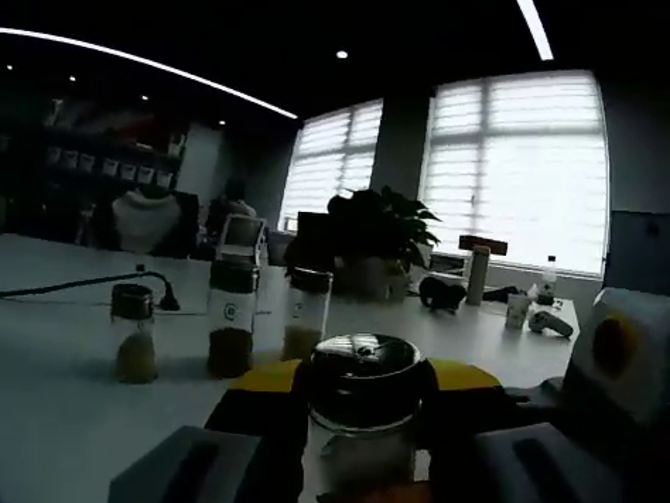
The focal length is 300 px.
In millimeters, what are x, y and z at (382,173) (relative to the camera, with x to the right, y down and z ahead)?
(495, -830, 3040)

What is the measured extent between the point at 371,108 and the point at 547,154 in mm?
2225

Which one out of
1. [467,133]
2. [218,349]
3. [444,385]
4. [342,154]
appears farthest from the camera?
[342,154]

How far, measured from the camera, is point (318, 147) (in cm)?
400.9

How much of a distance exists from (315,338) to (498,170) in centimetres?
240.3

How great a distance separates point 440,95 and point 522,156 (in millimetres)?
1161

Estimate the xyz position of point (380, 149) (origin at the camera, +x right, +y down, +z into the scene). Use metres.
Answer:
(0.492, -1.122, 3.091)

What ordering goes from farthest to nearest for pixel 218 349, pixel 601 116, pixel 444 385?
pixel 601 116, pixel 218 349, pixel 444 385

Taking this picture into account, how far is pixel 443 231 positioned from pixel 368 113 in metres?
1.847

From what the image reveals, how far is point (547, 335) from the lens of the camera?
0.591 meters

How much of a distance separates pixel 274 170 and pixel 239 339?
4.721 metres

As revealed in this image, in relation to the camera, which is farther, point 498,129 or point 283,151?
point 283,151

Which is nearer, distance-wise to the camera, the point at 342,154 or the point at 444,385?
the point at 444,385

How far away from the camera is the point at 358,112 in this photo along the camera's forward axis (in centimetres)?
351.6

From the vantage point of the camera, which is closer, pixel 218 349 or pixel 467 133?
pixel 218 349

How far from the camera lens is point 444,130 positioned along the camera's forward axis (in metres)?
2.584

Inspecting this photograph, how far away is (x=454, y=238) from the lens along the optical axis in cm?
243.0

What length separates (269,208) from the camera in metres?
4.666

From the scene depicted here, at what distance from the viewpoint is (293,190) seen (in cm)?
433.4

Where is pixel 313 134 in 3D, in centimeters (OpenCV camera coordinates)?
(-35.0, -171.1, 414.9)

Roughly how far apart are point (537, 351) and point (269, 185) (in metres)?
4.737

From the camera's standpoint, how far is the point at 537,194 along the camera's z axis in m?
1.901

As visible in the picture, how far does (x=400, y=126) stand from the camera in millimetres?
2922
